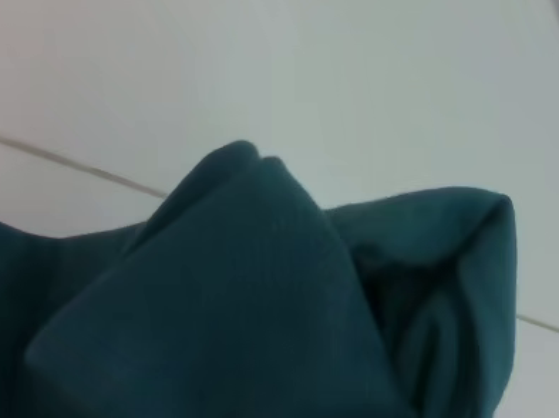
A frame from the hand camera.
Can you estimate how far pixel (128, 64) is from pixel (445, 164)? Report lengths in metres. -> 0.250 metres
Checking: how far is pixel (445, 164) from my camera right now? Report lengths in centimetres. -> 55.7 centimetres
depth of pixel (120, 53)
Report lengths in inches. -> 14.9 inches
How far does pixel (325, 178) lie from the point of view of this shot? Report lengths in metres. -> 0.446 metres
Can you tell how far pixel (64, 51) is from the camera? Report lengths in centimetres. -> 35.4 centimetres
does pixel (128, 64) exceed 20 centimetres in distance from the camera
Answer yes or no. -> yes
